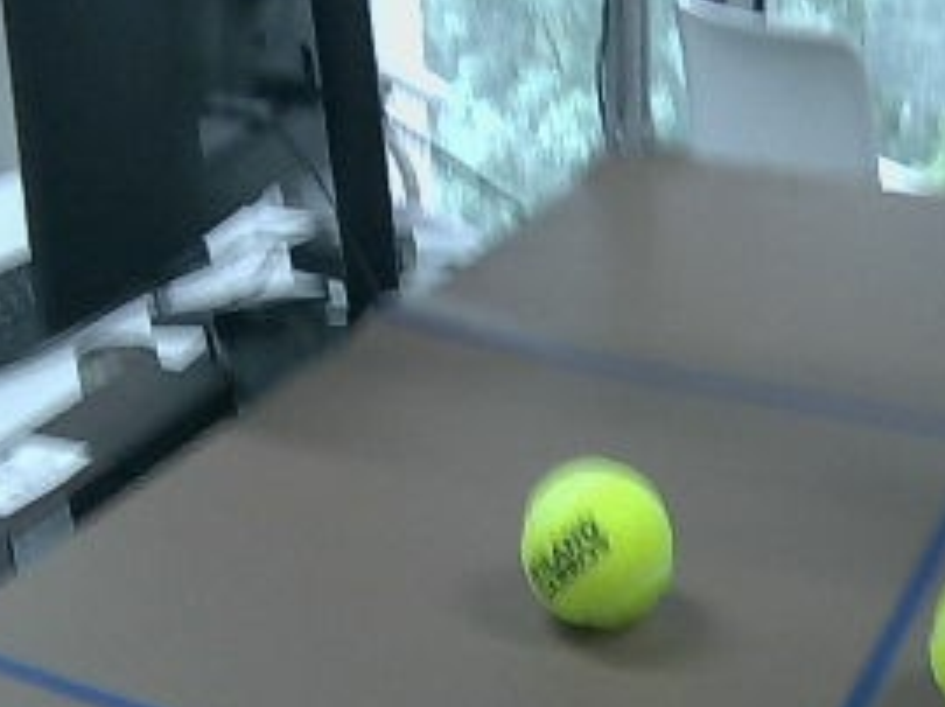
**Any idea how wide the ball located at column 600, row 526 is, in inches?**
about 2.6 in

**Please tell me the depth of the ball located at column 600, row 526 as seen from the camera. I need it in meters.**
about 0.702 m

